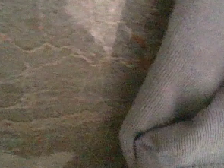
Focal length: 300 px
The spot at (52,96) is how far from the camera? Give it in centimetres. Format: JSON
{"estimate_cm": 8.7}
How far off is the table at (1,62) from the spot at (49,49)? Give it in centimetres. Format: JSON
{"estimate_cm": 1.2}
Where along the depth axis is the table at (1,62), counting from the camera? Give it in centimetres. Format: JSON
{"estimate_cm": 7.7}
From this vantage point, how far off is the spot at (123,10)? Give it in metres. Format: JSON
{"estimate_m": 0.082}
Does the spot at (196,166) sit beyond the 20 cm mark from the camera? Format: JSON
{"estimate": false}
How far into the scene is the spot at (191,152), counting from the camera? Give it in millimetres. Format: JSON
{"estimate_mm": 92}
